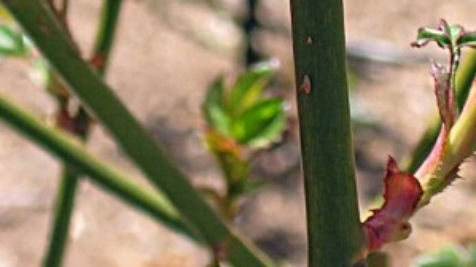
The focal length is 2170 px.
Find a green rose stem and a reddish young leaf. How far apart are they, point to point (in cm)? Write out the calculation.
Green rose stem: at (107, 108), depth ≈ 45.3 cm
Reddish young leaf: at (392, 208), depth ≈ 37.5 cm
Difference in the image plane ≈ 5.4 cm
Depth difference = 45.3 − 37.5 = 7.8 cm
Distance = √(difference in the image plane² + depth difference²) = √(5.4² + 7.8²) = 9.5 cm
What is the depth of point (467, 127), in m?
0.375
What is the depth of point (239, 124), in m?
0.536
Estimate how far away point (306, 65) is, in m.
0.362
